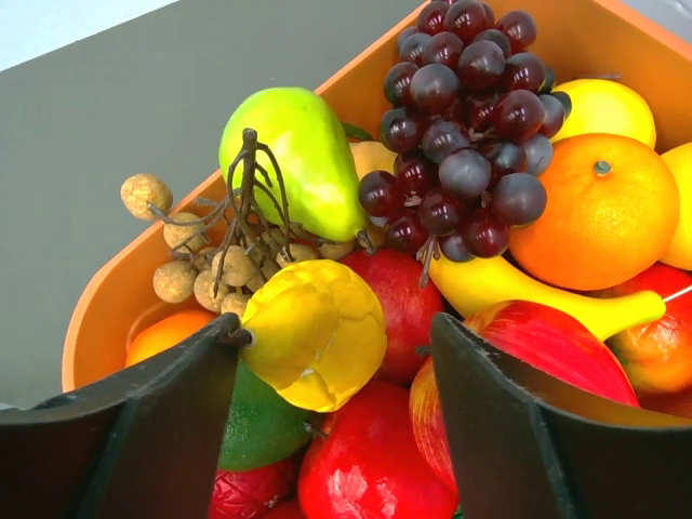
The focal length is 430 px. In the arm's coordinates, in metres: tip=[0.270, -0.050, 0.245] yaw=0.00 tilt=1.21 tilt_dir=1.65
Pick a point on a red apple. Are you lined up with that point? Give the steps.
Red apple: at (393, 273)
Where the gripper would land if lowered vertically: (344, 328)
Offset right in the image ≈ 0.015 m
Offset up in the image ≈ 0.038 m
Image right, in the arm's axes = (cos(yaw), sin(yaw)) = (cos(0.00), sin(0.00)) = (1.000, 0.000)
Image up, in the arm's axes = (-sin(yaw), cos(yaw)) = (0.000, 1.000)
Move = offset right × image right + offset up × image up = 0.015 × (1.000, 0.000) + 0.038 × (0.000, 1.000) = (0.015, 0.038) m
Target = tip + move = (0.270, -0.050) + (0.015, 0.038) = (0.285, -0.012) m
Length of the move = √(0.015² + 0.038²) = 0.041 m
Lined up (within 0.02 m)? 0.041 ≥ 0.02, so no
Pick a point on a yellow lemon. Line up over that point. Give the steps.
Yellow lemon: at (607, 107)
Where the gripper would land if lowered vertically: (344, 328)
Offset right in the image ≈ 0.137 m
Offset up in the image ≈ 0.128 m
Image right, in the arm's axes = (cos(yaw), sin(yaw)) = (cos(0.00), sin(0.00)) = (1.000, 0.000)
Image up, in the arm's axes = (-sin(yaw), cos(yaw)) = (0.000, 1.000)
Move = offset right × image right + offset up × image up = 0.137 × (1.000, 0.000) + 0.128 × (0.000, 1.000) = (0.137, 0.128) m
Target = tip + move = (0.270, -0.050) + (0.137, 0.128) = (0.407, 0.078) m
Length of the move = √(0.137² + 0.128²) = 0.187 m
Lined up before the move (within 0.02 m)? 0.187 ≥ 0.02, so no
